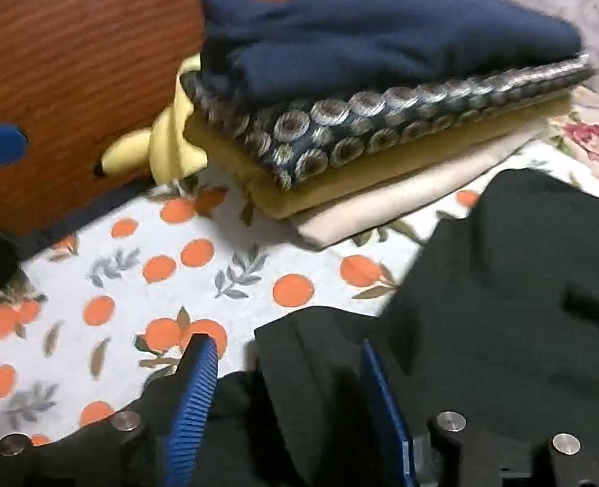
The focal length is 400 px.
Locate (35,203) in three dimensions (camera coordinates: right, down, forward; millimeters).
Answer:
(-610, -92, 786)

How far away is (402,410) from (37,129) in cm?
89.3

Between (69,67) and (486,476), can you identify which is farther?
(69,67)

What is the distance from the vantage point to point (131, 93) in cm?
80.3

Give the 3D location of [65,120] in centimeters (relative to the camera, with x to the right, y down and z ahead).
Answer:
(-50.2, -26.5, 73.2)

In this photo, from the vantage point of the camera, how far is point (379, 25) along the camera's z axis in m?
0.221

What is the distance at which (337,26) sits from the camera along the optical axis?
21.8cm

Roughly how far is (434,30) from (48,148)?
821 millimetres

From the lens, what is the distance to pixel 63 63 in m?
0.658

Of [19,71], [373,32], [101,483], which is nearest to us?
[101,483]

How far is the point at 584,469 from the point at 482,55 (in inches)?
10.79

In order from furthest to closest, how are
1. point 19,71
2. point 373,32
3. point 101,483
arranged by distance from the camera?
point 19,71
point 373,32
point 101,483

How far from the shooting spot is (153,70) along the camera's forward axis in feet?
2.637

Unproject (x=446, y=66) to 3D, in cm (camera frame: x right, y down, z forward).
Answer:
(10.0, -11.9, 24.1)

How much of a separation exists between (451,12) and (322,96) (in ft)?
0.388

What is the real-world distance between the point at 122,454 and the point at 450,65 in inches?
10.89

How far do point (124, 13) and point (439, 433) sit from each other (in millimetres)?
886

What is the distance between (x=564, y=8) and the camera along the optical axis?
1269 millimetres

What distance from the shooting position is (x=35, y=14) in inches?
21.95

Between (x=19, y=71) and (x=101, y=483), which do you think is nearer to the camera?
(x=101, y=483)

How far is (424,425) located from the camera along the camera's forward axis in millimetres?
71

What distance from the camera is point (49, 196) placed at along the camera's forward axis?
0.802 metres
